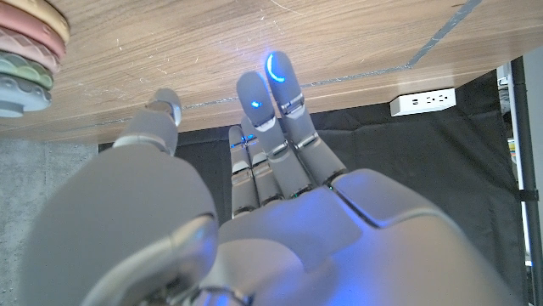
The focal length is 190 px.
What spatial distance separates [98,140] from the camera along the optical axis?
802mm

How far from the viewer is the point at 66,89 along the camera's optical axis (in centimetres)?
35.2

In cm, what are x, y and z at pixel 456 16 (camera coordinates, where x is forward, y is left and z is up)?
(24.6, -24.4, 16.7)

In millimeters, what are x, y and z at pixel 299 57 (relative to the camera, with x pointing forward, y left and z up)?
(308, -52, 149)

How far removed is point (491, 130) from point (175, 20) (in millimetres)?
775

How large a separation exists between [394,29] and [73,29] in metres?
0.394

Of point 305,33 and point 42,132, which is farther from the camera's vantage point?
point 42,132

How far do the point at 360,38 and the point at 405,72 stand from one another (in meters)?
0.204

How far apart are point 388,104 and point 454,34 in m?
0.354

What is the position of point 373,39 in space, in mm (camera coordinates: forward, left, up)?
(279, -156, 159)

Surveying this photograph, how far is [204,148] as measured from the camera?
774mm

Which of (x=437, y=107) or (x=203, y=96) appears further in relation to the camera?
(x=437, y=107)

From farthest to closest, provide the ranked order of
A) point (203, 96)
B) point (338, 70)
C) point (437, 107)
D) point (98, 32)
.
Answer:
point (437, 107) → point (203, 96) → point (338, 70) → point (98, 32)

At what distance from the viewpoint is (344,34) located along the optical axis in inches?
10.28

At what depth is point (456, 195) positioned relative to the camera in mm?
552

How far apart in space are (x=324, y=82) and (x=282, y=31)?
0.199m

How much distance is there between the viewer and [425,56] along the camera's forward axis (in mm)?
341

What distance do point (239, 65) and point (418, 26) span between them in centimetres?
26.1

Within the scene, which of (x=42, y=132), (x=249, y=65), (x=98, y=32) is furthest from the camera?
(x=42, y=132)

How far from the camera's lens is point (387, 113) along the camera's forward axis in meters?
0.616

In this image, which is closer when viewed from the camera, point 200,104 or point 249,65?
point 249,65

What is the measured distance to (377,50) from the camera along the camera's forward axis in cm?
30.7

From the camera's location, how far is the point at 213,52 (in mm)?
276
